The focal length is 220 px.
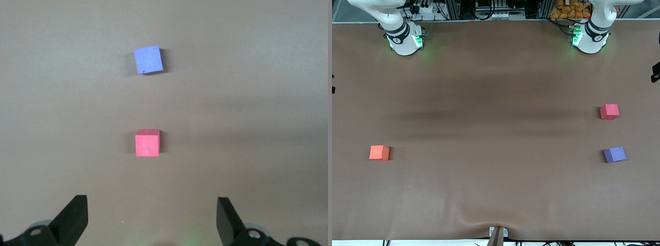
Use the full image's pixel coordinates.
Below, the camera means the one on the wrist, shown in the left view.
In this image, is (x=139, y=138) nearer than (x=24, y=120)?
Yes

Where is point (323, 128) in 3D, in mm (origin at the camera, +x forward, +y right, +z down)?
(611, 452, 15)

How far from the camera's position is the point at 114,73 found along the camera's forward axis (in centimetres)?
60.0

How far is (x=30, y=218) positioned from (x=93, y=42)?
23.24 inches

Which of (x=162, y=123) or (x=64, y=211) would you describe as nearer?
(x=64, y=211)

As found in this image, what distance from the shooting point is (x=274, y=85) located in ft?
1.943

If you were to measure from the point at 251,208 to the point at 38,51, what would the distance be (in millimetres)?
766

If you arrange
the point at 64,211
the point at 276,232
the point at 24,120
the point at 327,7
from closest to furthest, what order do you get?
the point at 64,211, the point at 327,7, the point at 24,120, the point at 276,232

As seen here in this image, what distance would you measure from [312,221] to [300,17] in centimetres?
59.9

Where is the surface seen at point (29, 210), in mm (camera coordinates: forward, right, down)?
(696, -430, 280)

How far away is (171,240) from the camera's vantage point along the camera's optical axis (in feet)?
2.304

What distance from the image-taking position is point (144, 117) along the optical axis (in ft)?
2.041

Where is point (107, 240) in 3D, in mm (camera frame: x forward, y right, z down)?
(710, -184, 383)

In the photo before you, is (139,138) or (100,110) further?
(100,110)

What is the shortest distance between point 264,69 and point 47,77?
590 mm

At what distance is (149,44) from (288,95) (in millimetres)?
400

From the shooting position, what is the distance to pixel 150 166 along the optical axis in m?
0.652

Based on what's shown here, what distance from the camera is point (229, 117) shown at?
61.4cm

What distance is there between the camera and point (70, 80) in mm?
608

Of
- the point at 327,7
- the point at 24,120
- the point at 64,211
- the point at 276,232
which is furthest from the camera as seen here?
the point at 276,232

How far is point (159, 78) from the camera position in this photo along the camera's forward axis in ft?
1.967

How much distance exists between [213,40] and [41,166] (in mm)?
617

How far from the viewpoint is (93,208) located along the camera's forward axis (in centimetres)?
68.7
